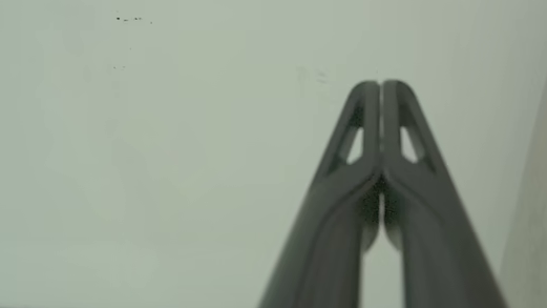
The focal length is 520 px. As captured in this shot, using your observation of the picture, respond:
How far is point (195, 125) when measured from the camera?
2.429ft

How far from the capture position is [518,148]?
0.714 m

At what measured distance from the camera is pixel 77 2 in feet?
2.168

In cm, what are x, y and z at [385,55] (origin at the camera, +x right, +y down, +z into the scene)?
(14.5, -12.9, 65.2)

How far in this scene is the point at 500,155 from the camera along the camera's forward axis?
0.733 meters

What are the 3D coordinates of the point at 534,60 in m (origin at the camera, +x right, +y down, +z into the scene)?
(0.338, -0.118, 0.612)

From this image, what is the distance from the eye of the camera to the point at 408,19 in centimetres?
60.9

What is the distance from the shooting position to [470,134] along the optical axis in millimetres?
718

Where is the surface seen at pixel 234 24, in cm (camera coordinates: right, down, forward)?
(-5.1, -16.5, 65.9)

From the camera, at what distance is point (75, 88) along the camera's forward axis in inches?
28.92

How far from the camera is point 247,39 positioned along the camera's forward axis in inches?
26.27

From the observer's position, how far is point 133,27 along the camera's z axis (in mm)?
667
